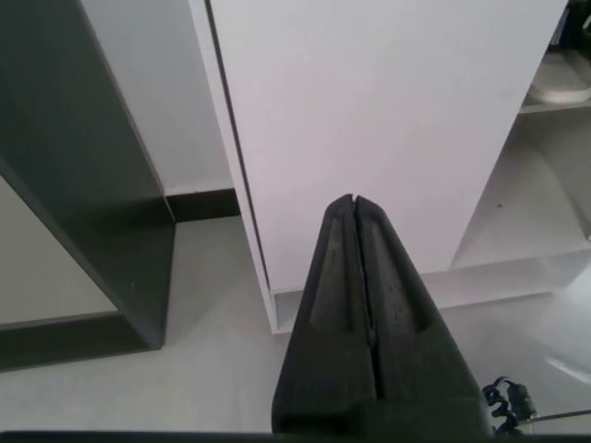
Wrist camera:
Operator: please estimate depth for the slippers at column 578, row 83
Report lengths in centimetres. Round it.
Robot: 38
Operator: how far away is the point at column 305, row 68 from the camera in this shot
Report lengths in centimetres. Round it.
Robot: 26
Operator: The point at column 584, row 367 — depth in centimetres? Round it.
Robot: 52
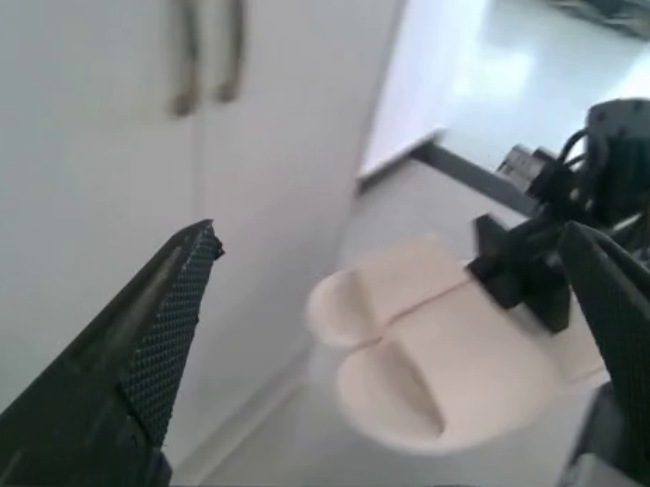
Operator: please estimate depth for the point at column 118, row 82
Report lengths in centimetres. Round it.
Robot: 31
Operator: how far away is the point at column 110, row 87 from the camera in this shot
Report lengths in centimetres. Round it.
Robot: 31
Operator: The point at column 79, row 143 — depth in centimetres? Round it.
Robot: 31
